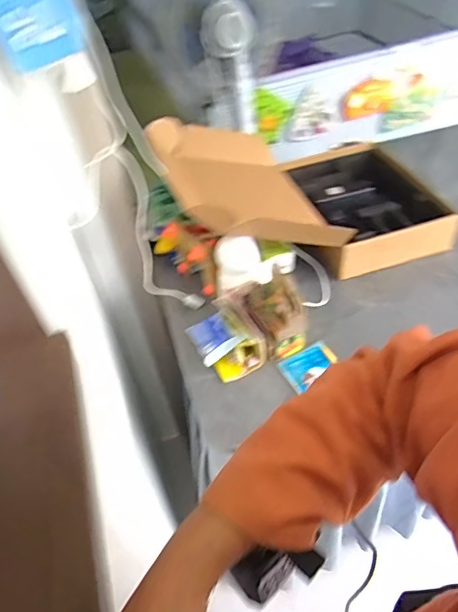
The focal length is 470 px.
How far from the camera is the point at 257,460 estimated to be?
28.4 centimetres

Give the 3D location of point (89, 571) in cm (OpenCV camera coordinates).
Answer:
(-11.4, 21.6, 36.3)

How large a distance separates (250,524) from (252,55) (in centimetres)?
189.6

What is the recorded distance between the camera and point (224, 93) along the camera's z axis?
73.82 inches

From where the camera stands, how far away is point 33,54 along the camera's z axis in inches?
24.36

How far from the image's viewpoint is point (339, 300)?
3.236 feet

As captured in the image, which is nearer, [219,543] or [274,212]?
[219,543]

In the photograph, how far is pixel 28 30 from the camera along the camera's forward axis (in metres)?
0.60

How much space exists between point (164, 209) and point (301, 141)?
1432 millimetres

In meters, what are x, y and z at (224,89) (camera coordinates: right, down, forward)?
(-0.015, -0.789, 1.864)

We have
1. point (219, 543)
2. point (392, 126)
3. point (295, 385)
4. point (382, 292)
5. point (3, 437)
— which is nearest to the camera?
point (219, 543)

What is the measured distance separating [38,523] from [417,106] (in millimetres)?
2733

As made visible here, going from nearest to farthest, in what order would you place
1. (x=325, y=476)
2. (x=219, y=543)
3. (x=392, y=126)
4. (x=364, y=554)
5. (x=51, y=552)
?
(x=219, y=543) → (x=325, y=476) → (x=51, y=552) → (x=364, y=554) → (x=392, y=126)

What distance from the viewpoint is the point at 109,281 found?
44.65 inches

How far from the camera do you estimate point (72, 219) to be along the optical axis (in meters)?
0.98

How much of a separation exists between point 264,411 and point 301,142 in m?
1.83

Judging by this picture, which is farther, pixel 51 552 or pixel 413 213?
pixel 413 213

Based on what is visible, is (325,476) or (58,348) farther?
(58,348)

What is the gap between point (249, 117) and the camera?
194.5 cm

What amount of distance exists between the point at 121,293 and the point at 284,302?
0.51 metres

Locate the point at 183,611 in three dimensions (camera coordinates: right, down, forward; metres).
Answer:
(-0.025, 0.166, 0.239)

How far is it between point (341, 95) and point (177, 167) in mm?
1513

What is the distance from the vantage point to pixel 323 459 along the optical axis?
285 mm
